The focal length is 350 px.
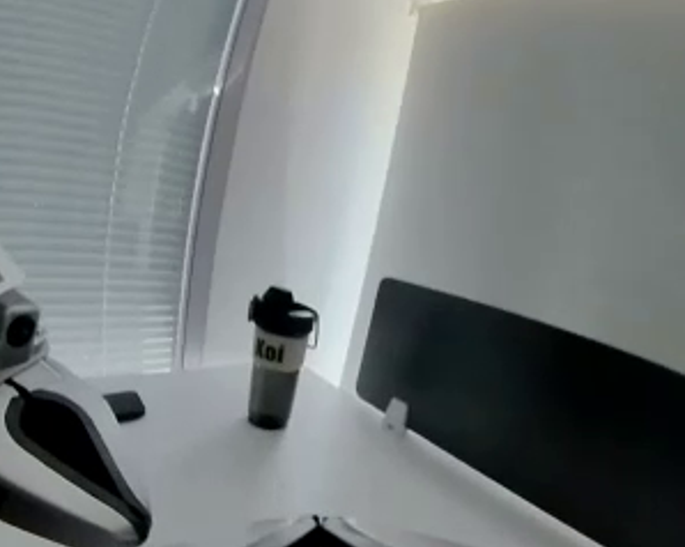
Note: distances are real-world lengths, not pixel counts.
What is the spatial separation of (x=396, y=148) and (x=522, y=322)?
1.898 feet

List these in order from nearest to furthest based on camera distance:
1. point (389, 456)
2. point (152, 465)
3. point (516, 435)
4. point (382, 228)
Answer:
1. point (152, 465)
2. point (516, 435)
3. point (389, 456)
4. point (382, 228)

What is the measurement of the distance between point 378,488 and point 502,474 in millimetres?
185

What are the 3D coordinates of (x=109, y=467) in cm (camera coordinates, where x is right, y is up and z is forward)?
(-11.4, -9.0, 13.0)

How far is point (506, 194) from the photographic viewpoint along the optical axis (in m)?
0.663

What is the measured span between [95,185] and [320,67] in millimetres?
524

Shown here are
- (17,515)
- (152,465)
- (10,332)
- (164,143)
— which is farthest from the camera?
(164,143)

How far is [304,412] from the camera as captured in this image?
1.843 ft

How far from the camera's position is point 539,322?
1.378 feet

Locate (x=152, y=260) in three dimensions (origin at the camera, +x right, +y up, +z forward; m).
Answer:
(-0.360, 0.034, 0.615)

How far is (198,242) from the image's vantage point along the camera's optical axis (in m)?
0.646

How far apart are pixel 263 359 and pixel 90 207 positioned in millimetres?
409

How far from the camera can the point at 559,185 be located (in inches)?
23.37

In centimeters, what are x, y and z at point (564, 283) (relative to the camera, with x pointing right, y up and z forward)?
(39.6, -0.6, 57.0)

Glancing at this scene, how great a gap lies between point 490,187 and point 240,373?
0.635m

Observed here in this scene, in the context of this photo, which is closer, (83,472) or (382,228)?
(83,472)

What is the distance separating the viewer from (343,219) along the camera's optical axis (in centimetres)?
85.8

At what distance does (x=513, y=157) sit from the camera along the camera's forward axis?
2.162 feet

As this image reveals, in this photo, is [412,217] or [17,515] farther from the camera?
[412,217]

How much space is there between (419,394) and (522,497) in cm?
22.3

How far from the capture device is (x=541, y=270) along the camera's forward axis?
1.971ft

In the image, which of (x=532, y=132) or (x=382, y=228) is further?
(x=382, y=228)

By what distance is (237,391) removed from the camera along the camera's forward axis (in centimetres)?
58.4
